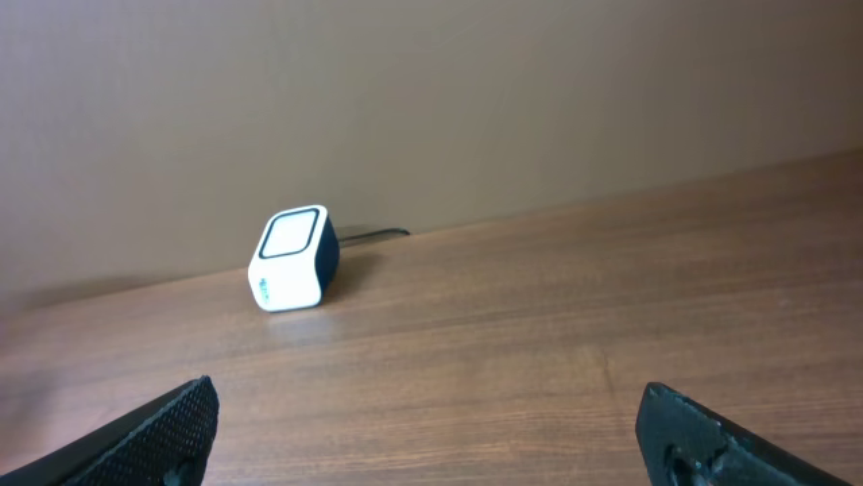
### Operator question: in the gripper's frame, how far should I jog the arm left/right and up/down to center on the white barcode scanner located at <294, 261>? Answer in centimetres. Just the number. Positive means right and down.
-15.8, 16.2

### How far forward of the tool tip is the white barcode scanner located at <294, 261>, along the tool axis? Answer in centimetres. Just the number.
38.2

